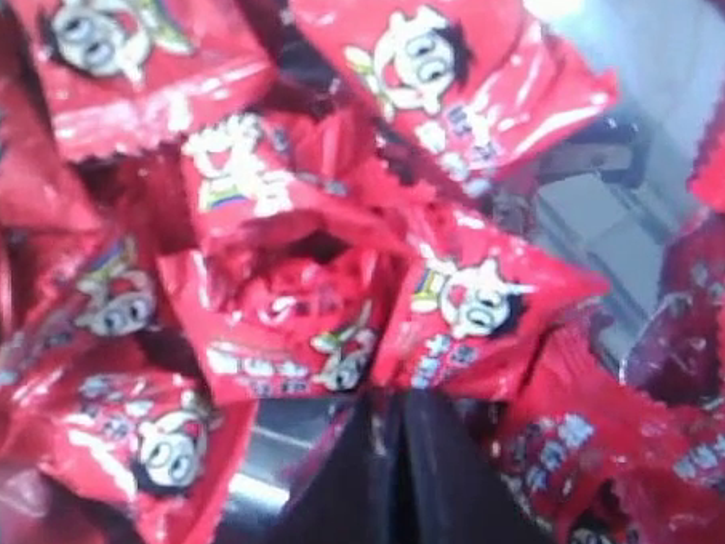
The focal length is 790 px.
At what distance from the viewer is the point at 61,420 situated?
11.9 cm

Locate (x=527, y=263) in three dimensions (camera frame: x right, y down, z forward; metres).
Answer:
(0.022, -0.001, 0.102)

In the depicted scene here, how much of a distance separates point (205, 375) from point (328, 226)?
0.035 m

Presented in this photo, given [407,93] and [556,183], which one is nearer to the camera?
[407,93]

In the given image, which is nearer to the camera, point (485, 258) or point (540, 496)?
point (485, 258)

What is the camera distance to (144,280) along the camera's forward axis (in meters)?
0.112

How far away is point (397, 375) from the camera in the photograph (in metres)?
0.111

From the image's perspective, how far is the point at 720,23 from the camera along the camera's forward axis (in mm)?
107

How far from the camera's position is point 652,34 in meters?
0.108

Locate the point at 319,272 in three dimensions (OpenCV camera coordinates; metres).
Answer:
(-0.006, 0.000, 0.107)

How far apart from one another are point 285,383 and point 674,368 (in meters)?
0.066

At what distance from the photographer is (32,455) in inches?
4.82

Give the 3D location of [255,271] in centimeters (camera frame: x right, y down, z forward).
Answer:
(-1.4, 0.0, 10.8)

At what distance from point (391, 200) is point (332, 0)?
2.6cm

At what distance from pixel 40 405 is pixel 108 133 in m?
0.045

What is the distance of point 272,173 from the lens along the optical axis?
0.324 ft

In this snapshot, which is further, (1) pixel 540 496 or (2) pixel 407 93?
(1) pixel 540 496

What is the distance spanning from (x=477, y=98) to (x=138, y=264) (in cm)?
5.2

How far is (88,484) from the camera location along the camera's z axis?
122 mm

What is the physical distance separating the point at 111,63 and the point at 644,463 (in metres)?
0.098

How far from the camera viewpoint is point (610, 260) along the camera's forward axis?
125mm
